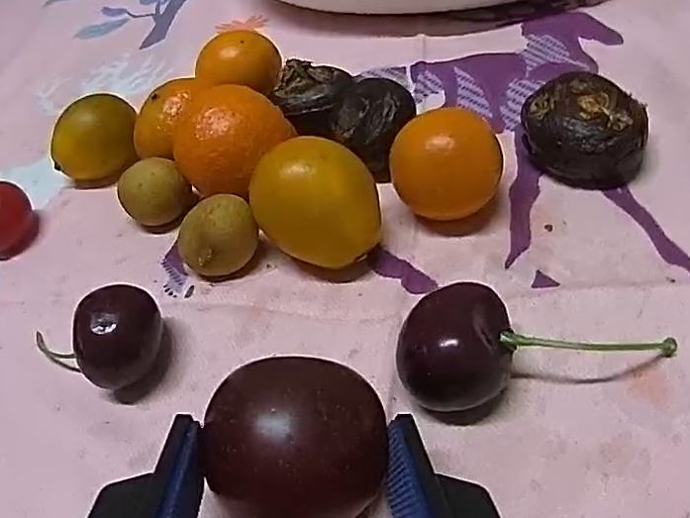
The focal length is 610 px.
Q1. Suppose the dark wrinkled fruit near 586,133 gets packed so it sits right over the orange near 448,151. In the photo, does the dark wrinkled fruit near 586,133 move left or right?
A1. left

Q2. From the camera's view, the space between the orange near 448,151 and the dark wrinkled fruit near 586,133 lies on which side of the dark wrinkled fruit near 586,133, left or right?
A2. left

